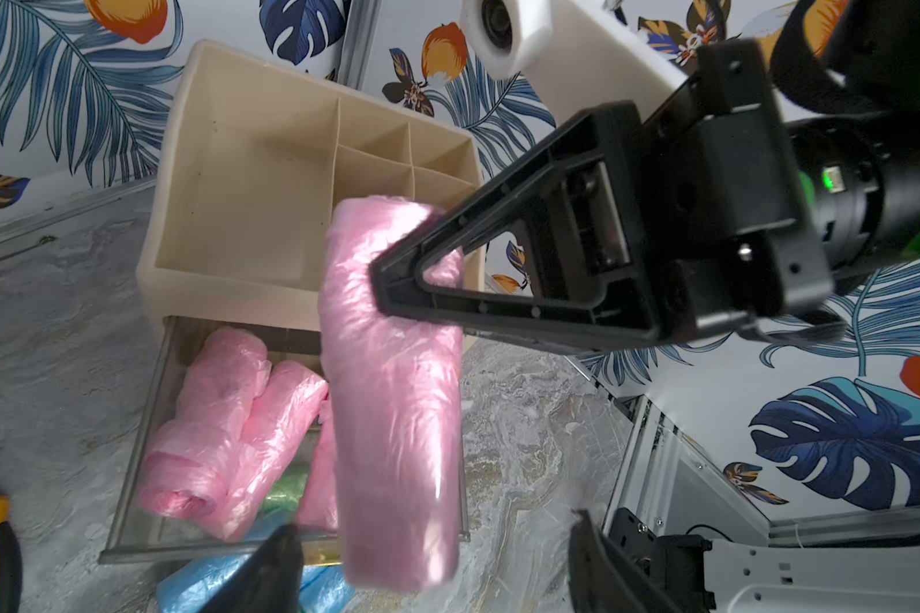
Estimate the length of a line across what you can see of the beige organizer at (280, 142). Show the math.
True size ≈ 16.9 cm
Opposite edges: (265, 324), (346, 88)
Apparent size = √((346 - 265)² + (324 - 88)²) = 250 px
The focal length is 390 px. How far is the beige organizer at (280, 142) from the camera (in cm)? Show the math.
Distance = focal length · true size / apparent size = 390 · 16.9 / 250 = 26.4 cm
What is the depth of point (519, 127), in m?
0.568
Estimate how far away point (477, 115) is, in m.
0.595
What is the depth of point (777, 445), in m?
0.588
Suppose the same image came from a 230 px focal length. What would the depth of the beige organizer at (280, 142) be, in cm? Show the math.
Distance = focal length · true size / apparent size = 230 · 16.9 / 250 = 15.5 cm
